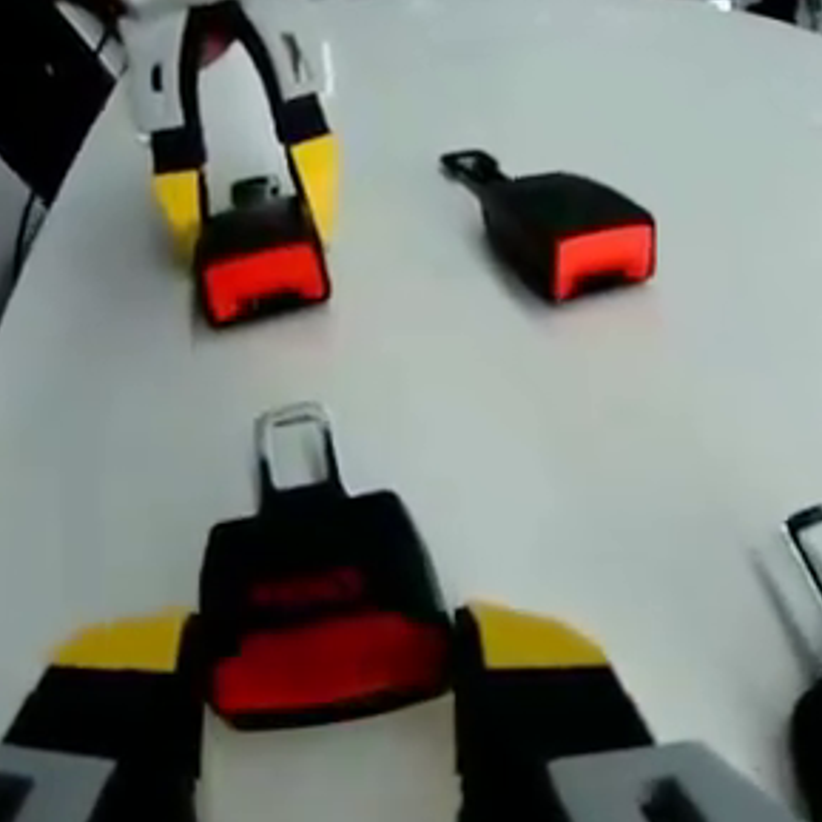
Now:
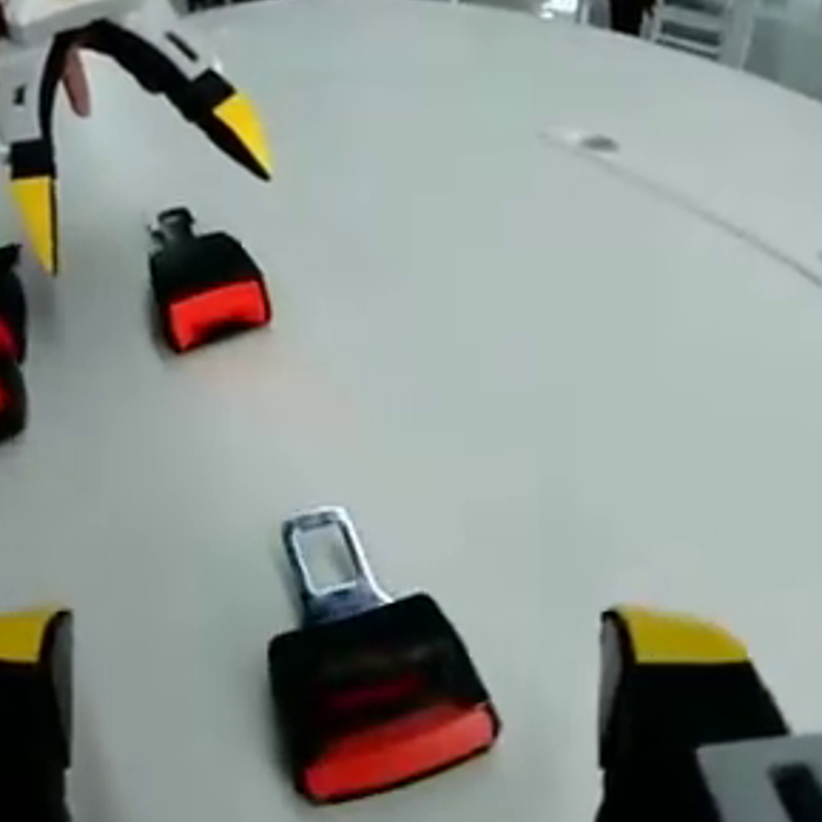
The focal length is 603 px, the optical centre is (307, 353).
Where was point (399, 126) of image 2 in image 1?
[668, 96]
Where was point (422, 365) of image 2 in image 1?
[818, 338]
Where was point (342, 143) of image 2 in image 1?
[620, 105]
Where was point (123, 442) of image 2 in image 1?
[515, 405]
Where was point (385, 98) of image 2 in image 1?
[636, 68]
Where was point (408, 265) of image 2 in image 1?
[757, 232]
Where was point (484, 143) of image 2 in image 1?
[760, 122]
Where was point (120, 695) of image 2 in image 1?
hidden
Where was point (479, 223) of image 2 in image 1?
[799, 198]
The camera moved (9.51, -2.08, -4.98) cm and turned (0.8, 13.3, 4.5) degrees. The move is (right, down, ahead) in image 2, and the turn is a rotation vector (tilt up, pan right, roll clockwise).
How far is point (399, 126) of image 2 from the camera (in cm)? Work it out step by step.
In image 1: (668, 96)
Lens distortion: too large to triangulate
Depth by eye ≈ 49.5 cm
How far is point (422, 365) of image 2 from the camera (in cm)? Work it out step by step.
In image 1: (818, 338)
Lens distortion: too large to triangulate
Depth by eye ≈ 24.8 cm
